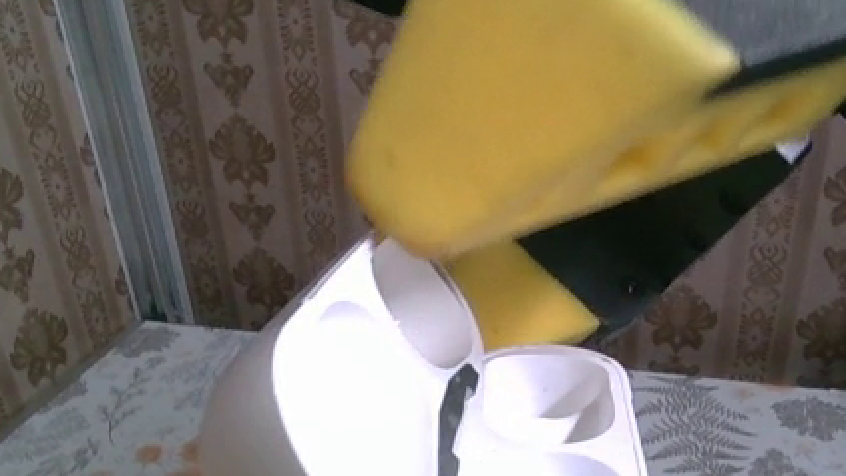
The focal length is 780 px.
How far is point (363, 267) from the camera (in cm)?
7.9
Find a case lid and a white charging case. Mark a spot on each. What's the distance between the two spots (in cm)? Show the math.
Case lid: pixel (333, 419), depth: about 5.8 cm
White charging case: pixel (373, 449), depth: about 6.1 cm
Offset across the image: about 0.4 cm
Depth offset = 6.1 - 5.8 = 0.3 cm
Straight-line distance = sqrt(offset across the image^2 + depth offset^2) = sqrt(0.4^2 + 0.3^2) = 0.5 cm
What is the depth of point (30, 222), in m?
0.66
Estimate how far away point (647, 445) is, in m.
0.60
